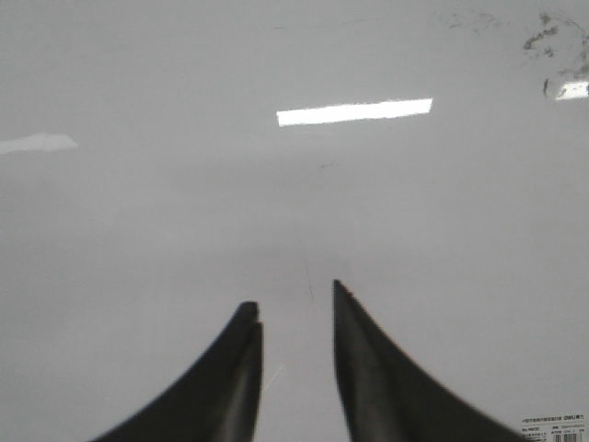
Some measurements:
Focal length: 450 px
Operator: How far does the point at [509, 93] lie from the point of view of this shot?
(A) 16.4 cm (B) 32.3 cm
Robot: (B)
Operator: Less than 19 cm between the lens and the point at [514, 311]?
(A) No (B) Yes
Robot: (A)
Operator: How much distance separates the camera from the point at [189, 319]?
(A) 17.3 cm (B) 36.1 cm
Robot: (B)
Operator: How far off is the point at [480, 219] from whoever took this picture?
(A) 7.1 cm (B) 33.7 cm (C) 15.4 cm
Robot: (B)
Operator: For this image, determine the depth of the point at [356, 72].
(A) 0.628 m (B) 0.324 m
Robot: (B)
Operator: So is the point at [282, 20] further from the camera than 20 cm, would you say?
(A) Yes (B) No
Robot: (A)
